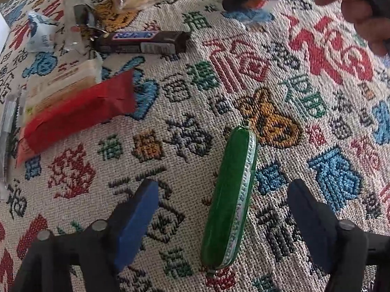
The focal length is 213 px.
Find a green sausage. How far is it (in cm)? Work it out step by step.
Pixel: (231, 199)
Endpoints: (212, 195), (249, 204)
Size in the image = sqrt((249 - 212)^2 + (204 - 195)^2) = 38 px
Actual size: about 2.2 cm
Distance from the camera = focal length * actual size / size in the image = 213 * 2.2 / 38 = 12.3 cm
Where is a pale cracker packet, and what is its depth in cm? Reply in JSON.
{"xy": [62, 83], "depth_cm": 14.5}
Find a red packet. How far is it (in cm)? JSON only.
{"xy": [77, 113], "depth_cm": 12.0}
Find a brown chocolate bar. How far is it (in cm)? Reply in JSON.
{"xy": [141, 41], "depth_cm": 17.1}
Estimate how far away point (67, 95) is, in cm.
14.1
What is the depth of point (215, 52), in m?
0.190
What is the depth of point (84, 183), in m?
0.129
